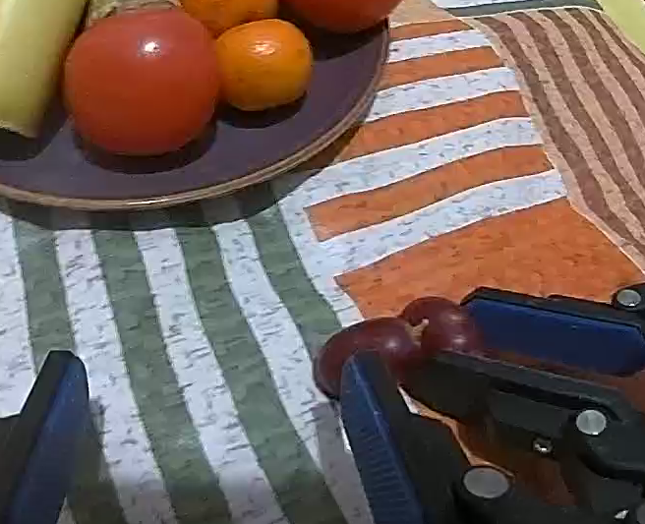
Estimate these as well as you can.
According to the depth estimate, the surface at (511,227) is 20.8 centimeters from the camera.
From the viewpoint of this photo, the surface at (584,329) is 14.6 centimeters away.
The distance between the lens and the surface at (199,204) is 18.5 centimeters.
